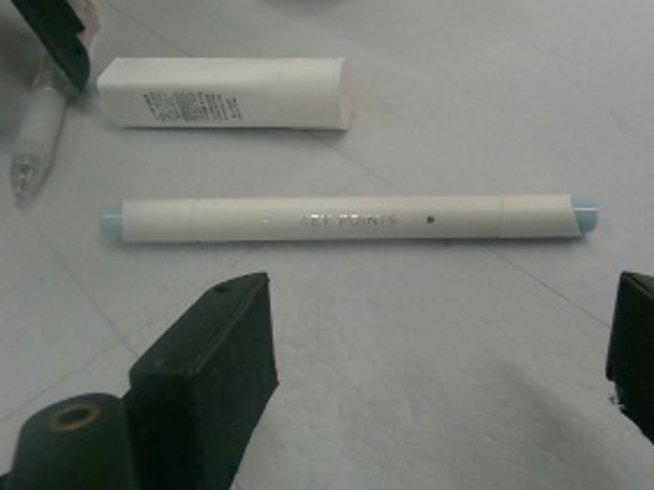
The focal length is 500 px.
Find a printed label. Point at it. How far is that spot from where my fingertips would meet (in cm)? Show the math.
Where the fingertips would meet: pixel (436, 306), depth ~ 11.2 cm
Printed label: pixel (174, 107), depth ~ 17.9 cm
Forward = object depth - fingertip depth = 17.9 - 11.2 = 6.7 cm
Right of the fingertips ~ -8.8 cm
Down from the fingertips ~ -6.7 cm
Distance = sqrt(forward**2 + right**2 + down**2) = sqrt(6.7**2 + (-8.8)**2 + (-6.7)**2) = 12.9 cm
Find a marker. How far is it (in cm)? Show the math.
Position in the image: (514, 216)
Opposite edges: (102, 221), (597, 215)
Apparent span = sqrt((597 - 102)**2 + (221 - 215)**2) = 495 px
Physical span ~ 14.6 cm
Distance = focal length * physical span / apparent span = 500 * 14.6 / 495 = 14.7 cm
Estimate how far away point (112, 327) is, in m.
0.14
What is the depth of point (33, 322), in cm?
13.8
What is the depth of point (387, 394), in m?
0.12
